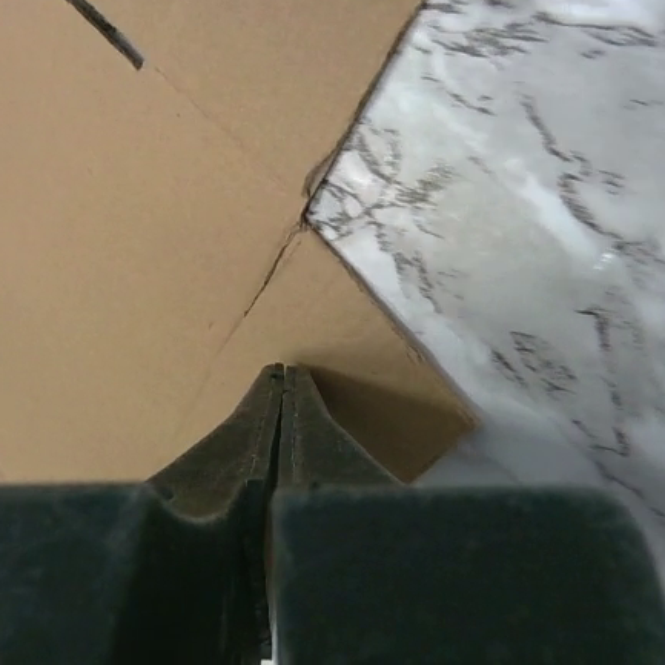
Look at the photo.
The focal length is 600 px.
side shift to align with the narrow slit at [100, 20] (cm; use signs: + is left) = 5
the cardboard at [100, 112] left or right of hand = left
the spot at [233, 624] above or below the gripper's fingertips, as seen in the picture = below
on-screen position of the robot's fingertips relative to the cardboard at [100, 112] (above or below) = below
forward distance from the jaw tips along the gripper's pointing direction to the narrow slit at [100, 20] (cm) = 8
